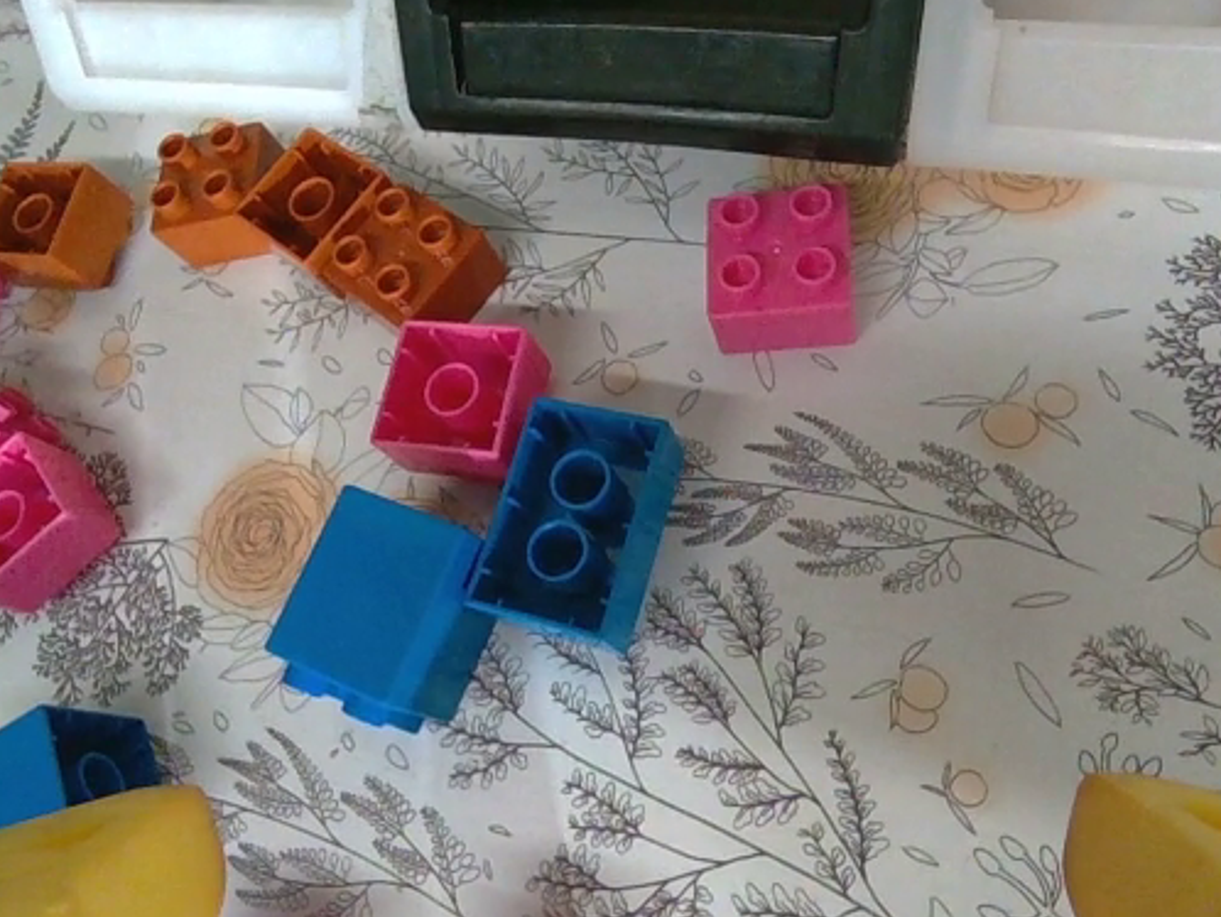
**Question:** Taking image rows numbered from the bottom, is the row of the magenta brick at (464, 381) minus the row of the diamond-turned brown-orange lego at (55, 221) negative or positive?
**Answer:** negative

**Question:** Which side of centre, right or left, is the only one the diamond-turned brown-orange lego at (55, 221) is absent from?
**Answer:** right

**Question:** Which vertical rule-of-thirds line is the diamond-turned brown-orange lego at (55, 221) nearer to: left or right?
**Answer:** left

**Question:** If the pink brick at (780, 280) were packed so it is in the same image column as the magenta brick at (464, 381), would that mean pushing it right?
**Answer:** no

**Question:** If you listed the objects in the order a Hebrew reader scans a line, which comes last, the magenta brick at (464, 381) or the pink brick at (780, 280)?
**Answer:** the magenta brick

